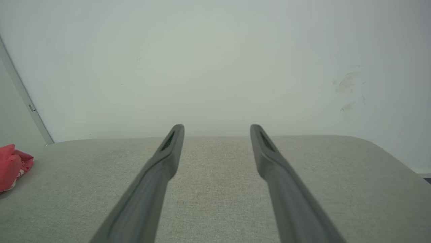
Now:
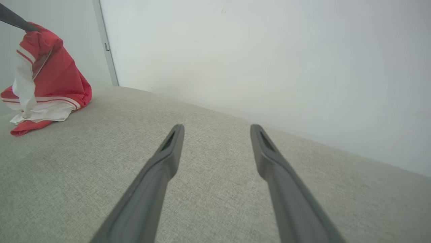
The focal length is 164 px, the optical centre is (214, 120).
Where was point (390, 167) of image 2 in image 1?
[271, 137]
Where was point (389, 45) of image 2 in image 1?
[252, 61]
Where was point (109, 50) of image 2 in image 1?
[34, 110]
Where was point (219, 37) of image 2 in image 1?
[140, 79]
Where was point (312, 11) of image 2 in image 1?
[200, 50]
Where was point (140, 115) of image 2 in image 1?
[85, 161]
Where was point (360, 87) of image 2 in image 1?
[247, 91]
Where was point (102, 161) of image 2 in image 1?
[62, 204]
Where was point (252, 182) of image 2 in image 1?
[179, 175]
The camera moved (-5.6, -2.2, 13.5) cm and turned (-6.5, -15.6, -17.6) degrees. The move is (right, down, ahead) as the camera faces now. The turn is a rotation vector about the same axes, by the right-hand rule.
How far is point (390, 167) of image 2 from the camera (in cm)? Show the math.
In image 1: (271, 137)
Lens distortion: too large to triangulate
Estimated depth: about 28.6 cm
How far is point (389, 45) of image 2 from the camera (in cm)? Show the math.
In image 1: (252, 61)
Lens distortion: too large to triangulate
Estimated depth: about 34.1 cm
